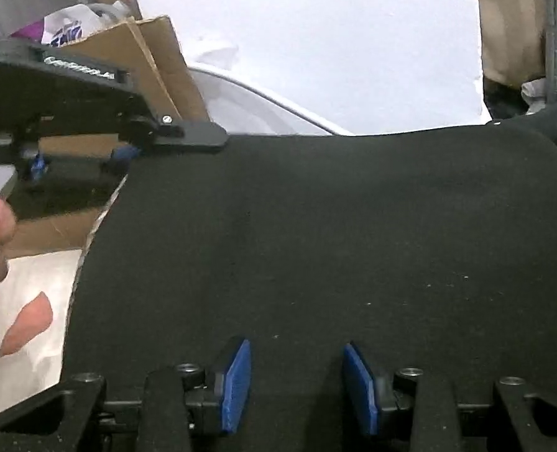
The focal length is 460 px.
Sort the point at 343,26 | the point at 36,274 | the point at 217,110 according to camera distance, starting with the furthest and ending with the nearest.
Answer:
the point at 36,274
the point at 217,110
the point at 343,26

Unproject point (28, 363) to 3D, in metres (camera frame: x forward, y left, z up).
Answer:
(0.347, 0.219, -0.117)

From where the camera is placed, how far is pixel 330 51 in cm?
30.0

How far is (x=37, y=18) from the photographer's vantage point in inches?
22.50

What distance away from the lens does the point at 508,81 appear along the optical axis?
0.504 meters

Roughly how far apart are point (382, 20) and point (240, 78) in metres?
0.108

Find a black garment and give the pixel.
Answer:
[372,241]

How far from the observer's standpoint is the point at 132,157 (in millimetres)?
226

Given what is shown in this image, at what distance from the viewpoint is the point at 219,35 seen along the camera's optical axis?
0.307 metres

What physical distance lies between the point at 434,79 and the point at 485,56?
26.9cm

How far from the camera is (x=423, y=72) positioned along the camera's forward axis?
29.7cm

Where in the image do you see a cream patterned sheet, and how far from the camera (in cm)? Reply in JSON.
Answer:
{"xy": [18, 316], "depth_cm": 39.9}

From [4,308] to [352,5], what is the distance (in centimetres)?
43.2

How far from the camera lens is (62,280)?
1.380ft

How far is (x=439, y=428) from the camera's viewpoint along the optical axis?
67 mm

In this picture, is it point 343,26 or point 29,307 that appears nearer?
point 343,26

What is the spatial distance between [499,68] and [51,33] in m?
0.512

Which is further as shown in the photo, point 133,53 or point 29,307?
point 29,307

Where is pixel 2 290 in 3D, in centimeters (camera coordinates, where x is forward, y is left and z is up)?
(44.5, 30.8, -6.9)

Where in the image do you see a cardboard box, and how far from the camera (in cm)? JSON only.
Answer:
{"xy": [148, 67], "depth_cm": 29.8}
